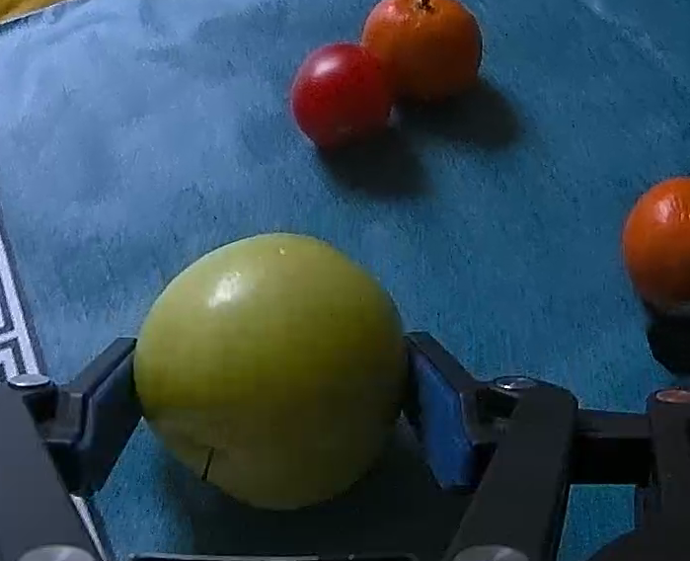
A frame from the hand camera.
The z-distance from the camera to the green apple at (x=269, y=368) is 12cm.
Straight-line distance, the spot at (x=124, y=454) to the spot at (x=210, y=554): 3cm.
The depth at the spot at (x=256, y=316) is 13cm.
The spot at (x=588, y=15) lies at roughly 27cm from the camera.
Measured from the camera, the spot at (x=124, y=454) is 17cm away.
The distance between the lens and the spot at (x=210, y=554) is 16cm.
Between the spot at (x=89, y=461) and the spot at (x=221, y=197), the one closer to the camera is the spot at (x=89, y=461).
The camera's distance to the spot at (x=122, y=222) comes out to 21cm.
